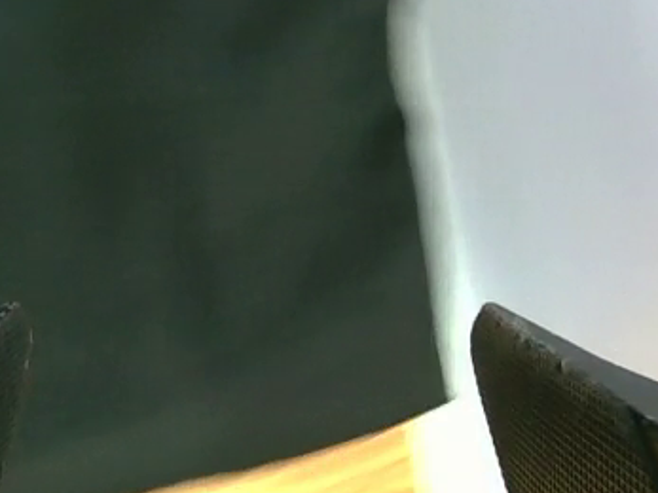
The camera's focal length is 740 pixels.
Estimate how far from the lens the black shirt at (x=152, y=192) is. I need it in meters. Approx. 0.296 m
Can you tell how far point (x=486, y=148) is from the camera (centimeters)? Approx. 39.2 cm
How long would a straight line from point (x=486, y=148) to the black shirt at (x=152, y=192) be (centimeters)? Approx. 18.3 cm
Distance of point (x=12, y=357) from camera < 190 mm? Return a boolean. True
